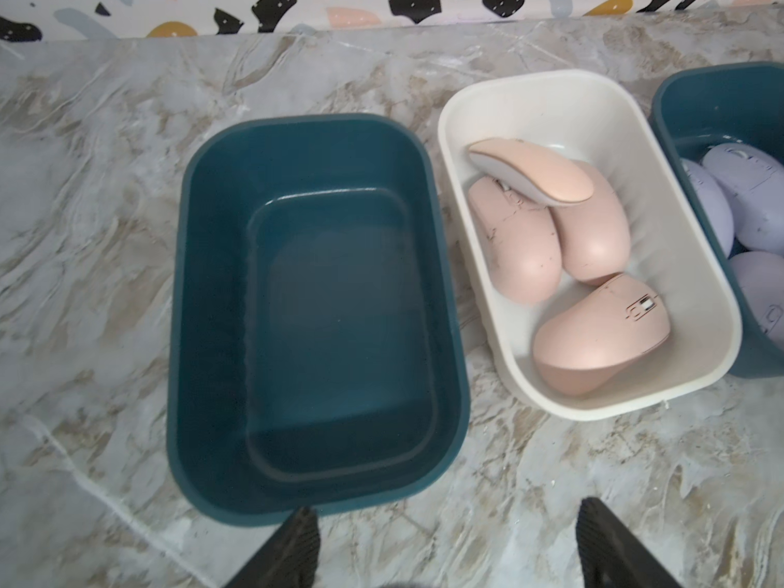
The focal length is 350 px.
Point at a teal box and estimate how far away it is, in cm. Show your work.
Location: (178, 302)
Edge pixels: (268, 119), (333, 513)
Apparent size = sqrt((333 - 268)^2 + (513 - 119)^2) = 399 px
True size: about 24.0 cm
Depth = focal length * true size / apparent size = 350 * 24.0 / 399 = 21.1 cm
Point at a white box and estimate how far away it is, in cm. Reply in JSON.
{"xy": [703, 257], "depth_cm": 23.3}
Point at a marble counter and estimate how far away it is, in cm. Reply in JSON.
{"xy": [57, 215], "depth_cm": 28.1}
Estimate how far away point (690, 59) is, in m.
0.38
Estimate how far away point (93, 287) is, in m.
0.27
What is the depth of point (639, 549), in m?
0.07
